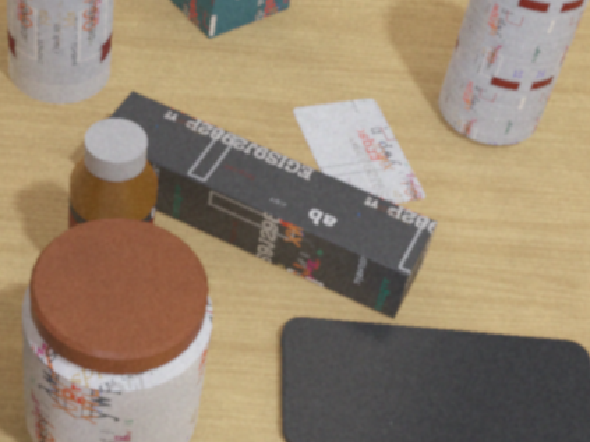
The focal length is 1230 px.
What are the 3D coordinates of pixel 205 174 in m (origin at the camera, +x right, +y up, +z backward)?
(-0.048, 0.025, -0.660)

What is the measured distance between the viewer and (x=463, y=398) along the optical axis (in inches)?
24.62

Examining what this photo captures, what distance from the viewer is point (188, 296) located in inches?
20.65

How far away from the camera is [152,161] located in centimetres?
66.1

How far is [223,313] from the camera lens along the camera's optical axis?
648 mm

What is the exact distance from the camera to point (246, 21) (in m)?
0.804

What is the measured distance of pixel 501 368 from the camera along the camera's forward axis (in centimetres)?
64.1

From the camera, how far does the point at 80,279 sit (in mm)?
521

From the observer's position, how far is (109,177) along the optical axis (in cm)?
58.5

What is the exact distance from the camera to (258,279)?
666mm
